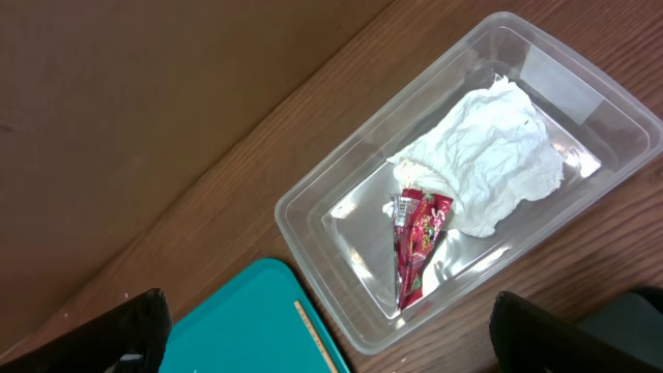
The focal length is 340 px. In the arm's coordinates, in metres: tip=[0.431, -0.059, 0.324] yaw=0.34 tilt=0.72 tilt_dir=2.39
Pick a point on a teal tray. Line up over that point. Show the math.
Teal tray: pixel (242, 335)
Spot straight below the gripper: (435, 266)
Error right in the image ≈ -0.271 m
Error up in the image ≈ -0.103 m
Image right, in the arm's axes = (cos(yaw), sin(yaw)) = (cos(0.34), sin(0.34)) = (0.943, 0.333)
Image up, in the arm's axes = (-sin(yaw), cos(yaw)) = (-0.333, 0.943)
Move = error right * image right + error up * image up = -0.271 * (0.943, 0.333) + (-0.103) * (-0.333, 0.943) = (-0.221, -0.187) m
Goal = tip + move = (0.431, -0.059) + (-0.221, -0.187) = (0.210, -0.246) m
Length of the move = sqrt((-0.221)^2 + (-0.187)^2) = 0.289 m
Lined up before moving (within 0.02 m)? 0.289 >= 0.02, so no
